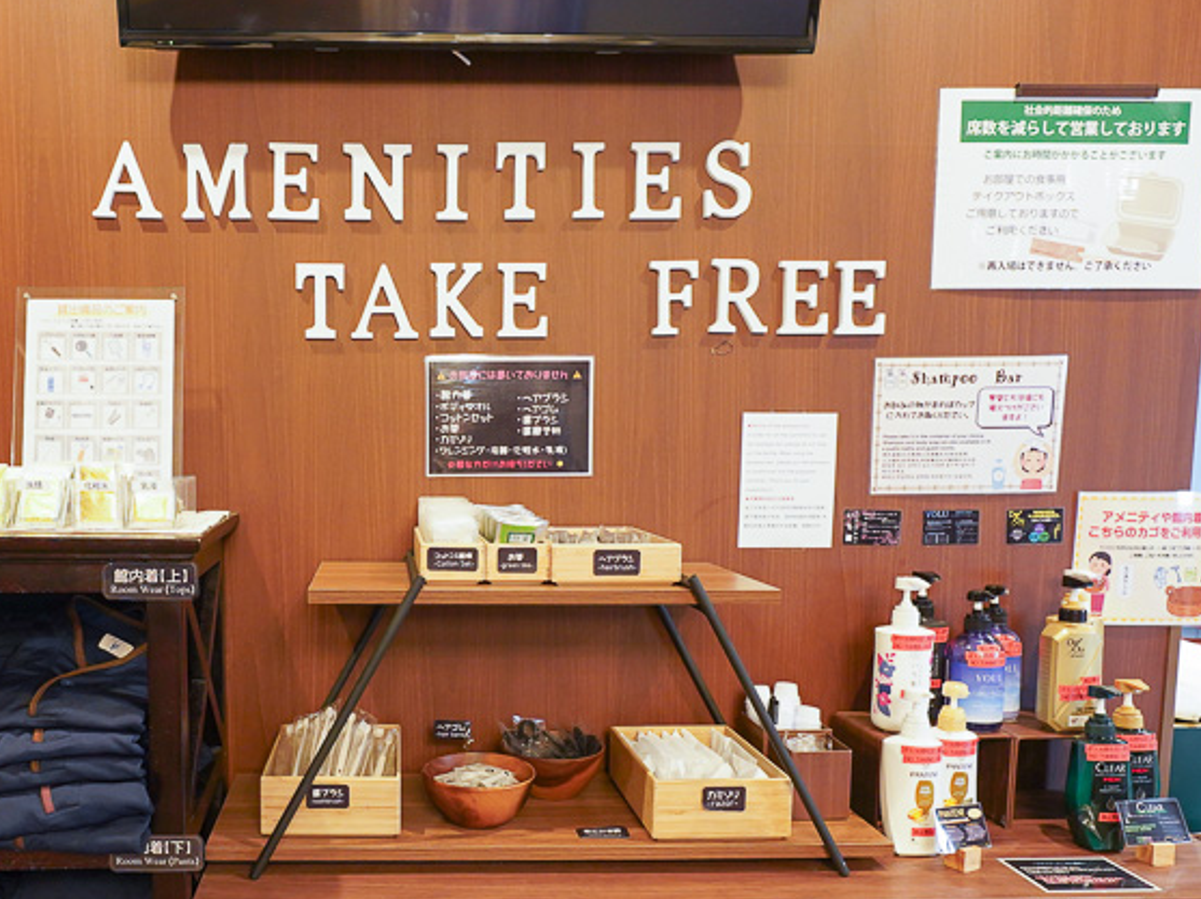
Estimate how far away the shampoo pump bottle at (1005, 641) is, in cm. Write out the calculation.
Opposite edges: (997, 584), (1018, 714)
True size ≈ 27.8 cm
Size in the image = √((1018 - 997)² + (714 - 584)²) = 132 px
Focal length ≈ 900 px
Depth = focal length · true size / size in the image = 900 · 27.8 / 132 = 189.5 cm
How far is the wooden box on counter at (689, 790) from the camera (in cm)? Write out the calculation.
Opposite edges: (614, 782), (789, 780)
True size ≈ 32.3 cm
Size in the image = √((789 - 614)² + (782 - 780)²) = 175 px
Depth = focal length · true size / size in the image = 900 · 32.3 / 175 = 166.1 cm
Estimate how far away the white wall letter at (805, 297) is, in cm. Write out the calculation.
Opposite edges: (802, 260), (802, 335)
True size ≈ 16.5 cm
Size in the image = 335 - 260 = 75 px
Depth = focal length · true size / size in the image = 900 · 16.5 / 75 = 198.0 cm
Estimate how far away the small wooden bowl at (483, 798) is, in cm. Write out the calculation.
Opposite edges: (423, 774), (535, 774)
True size ≈ 21.2 cm
Size in the image = 535 - 423 = 112 px
Depth = focal length · true size / size in the image = 900 · 21.2 / 112 = 170.4 cm
